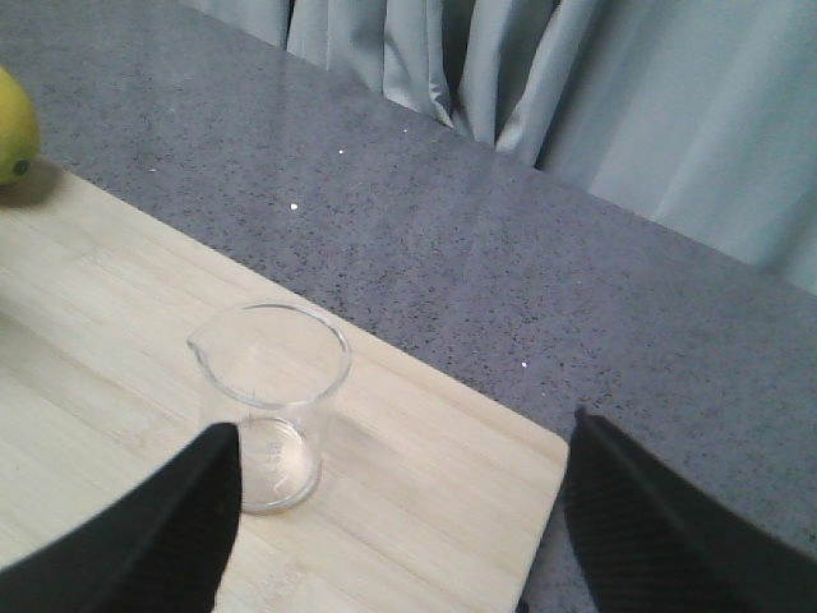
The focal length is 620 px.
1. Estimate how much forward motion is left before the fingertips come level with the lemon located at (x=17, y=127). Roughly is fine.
About 9 in, forward only.
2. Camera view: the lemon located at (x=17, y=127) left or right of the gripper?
The lemon located at (x=17, y=127)? left.
